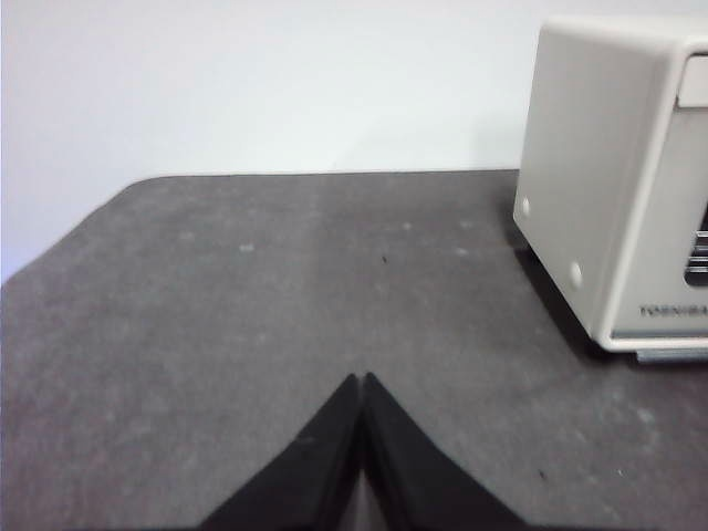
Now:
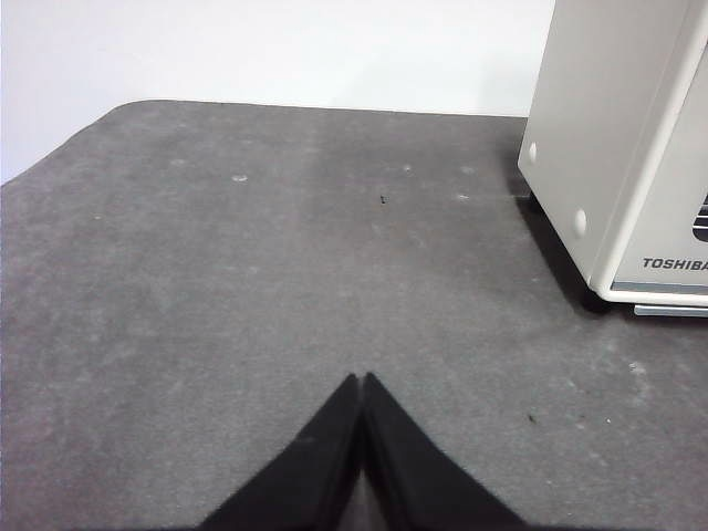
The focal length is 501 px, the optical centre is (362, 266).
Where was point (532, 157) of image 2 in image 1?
[526, 212]
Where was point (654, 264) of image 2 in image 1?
[651, 312]
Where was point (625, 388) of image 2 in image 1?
[634, 437]
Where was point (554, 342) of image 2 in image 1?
[561, 394]
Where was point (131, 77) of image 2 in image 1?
[141, 158]
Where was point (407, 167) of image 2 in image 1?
[407, 225]
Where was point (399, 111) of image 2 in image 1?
[397, 171]
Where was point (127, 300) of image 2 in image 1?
[141, 376]
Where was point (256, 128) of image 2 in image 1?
[260, 198]
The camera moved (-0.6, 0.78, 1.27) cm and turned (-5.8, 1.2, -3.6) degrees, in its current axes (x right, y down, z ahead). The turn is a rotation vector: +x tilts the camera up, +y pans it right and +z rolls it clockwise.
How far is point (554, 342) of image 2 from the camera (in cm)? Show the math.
Same point in image 1: (561, 394)
Lens distortion: small
Without the rotation = (561, 394) rotated by (5.8, -1.2, 3.6) degrees = (538, 352)
Shift in x = 538 − 554 = -16 px
Pixels from centre = 538 − 362 = 176 px
Depth = (focal length × move right − pixels from centre × move ahead) / shift = (501 × (-0.6) − 176 × 1.27) / (-16) = (-300.6 − 223.52) / (-16) = -524.12 / (-16) = 32.8 cm
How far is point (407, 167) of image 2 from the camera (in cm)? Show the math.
Same point in image 1: (407, 225)
Lens distortion: small
Without the rotation = (407, 225) rotated by (5.8, -1.2, 3.6) degrees = (401, 176)
Shift in y = 176 − 167 = 9 px, too small to triangulate
Depth by eye ≈ 55.0 cm
